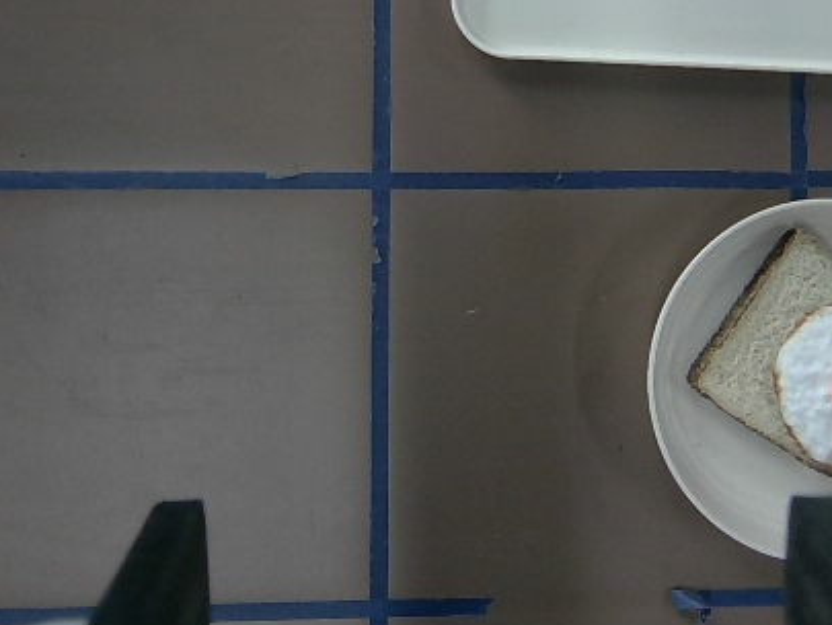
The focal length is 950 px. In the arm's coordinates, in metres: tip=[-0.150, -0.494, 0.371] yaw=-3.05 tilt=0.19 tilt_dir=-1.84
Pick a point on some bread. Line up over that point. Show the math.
Bread: pixel (800, 280)
Spot straight below the gripper: (399, 330)
Gap right in the image ≈ 0.220 m
Gap up in the image ≈ 0.023 m
Image right, in the arm's axes = (cos(yaw), sin(yaw)) = (cos(-3.05), sin(-3.05)) = (-0.996, -0.091)
Image up, in the arm's axes = (-sin(yaw), cos(yaw)) = (0.091, -0.996)
Move = gap right · image right + gap up · image up = 0.220 · (-0.996, -0.091) + 0.023 · (0.091, -0.996) = (-0.217, -0.043) m
Target = tip + move = (-0.150, -0.494) + (-0.217, -0.043) = (-0.367, -0.537) m
Distance to move = √((-0.217)² + (-0.043)²) = 0.221 m
Already lined up (within 0.02 m)? 0.221 ≥ 0.02, so no
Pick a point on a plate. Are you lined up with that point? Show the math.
Plate: pixel (734, 475)
Spot straight below the gripper: (399, 330)
Gap right in the image ≈ 0.185 m
Gap up in the image ≈ -0.085 m
Image right, in the arm's axes = (cos(yaw), sin(yaw)) = (cos(-3.05), sin(-3.05)) = (-0.996, -0.091)
Image up, in the arm's axes = (-sin(yaw), cos(yaw)) = (0.091, -0.996)
Move = gap right · image right + gap up · image up = 0.185 · (-0.996, -0.091) + (-0.085) · (0.091, -0.996) = (-0.192, 0.068) m
Target = tip + move = (-0.150, -0.494) + (-0.192, 0.068) = (-0.342, -0.426) m
Distance to move = √((-0.192)² + 0.068²) = 0.204 m
Lined up (within 0.02 m)? 0.204 ≥ 0.02, so no
